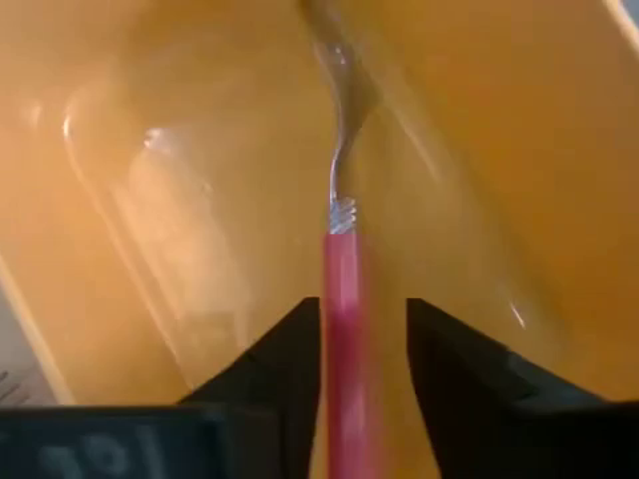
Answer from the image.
point (209, 371) observed depth:
6 inches
point (329, 156) observed depth:
6 inches
point (625, 382) observed depth:
5 inches
the red-handled fork located at (342, 281) observed depth:
5 inches
point (433, 111) observed depth:
6 inches
point (361, 313) observed depth:
5 inches
viewer distance to point (422, 65):
5 inches
sensor-to-point (177, 170) distance:
6 inches
